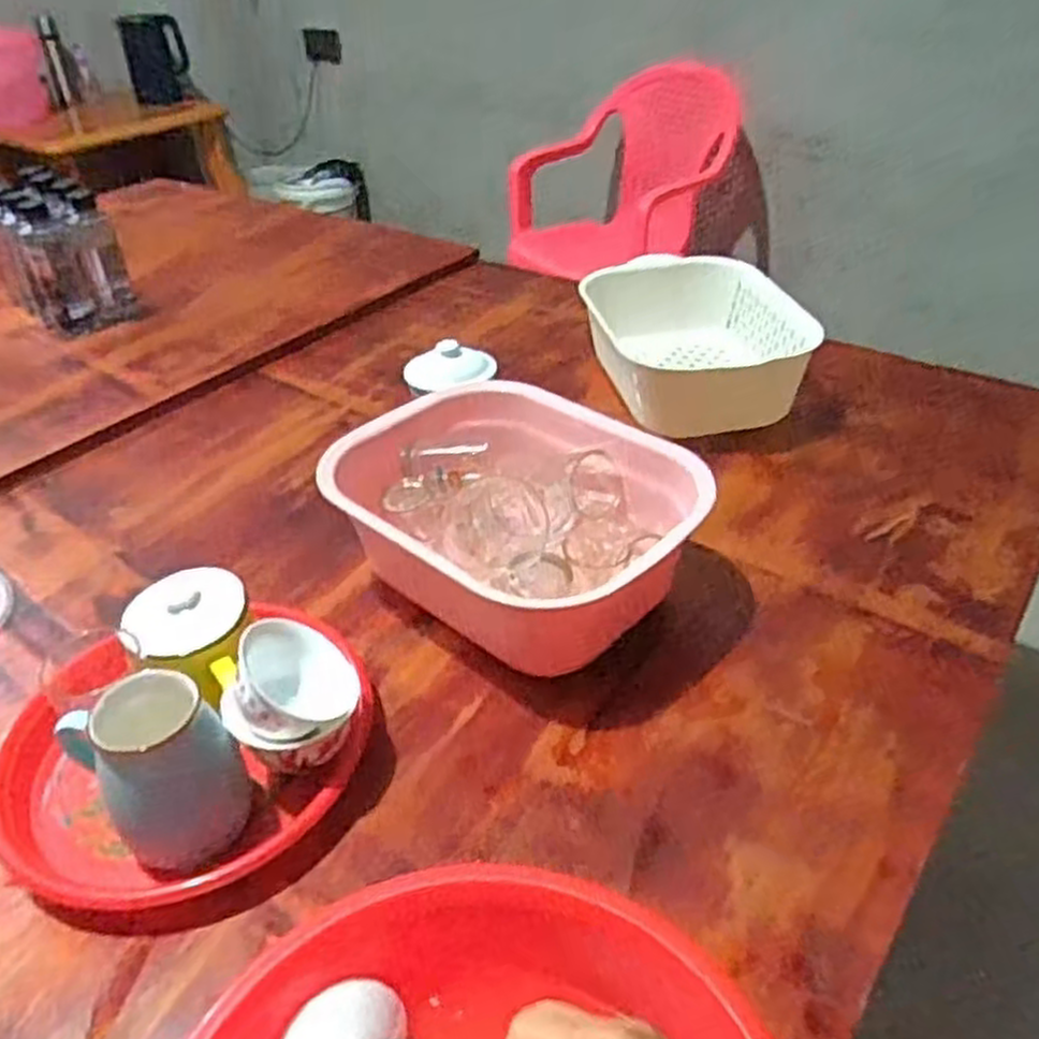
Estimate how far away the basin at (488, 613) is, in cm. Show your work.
Endpoints: (349, 432), (665, 598)
True size ≈ 29.8 cm
Size in pixels = sqrt((665 - 349)^2 + (598 - 432)^2) = 357 px
Focal length ≈ 860 px
Depth = focal length * true size / size in pixels = 860 * 29.8 / 357 = 71.8 cm
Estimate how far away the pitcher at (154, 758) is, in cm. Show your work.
Endpoints: (110, 685), (222, 855)
True size ≈ 12.8 cm
Size in pixels = sqrt((222 - 110)^2 + (855 - 685)^2) = 204 px
Depth = focal length * true size / size in pixels = 860 * 12.8 / 204 = 54.0 cm
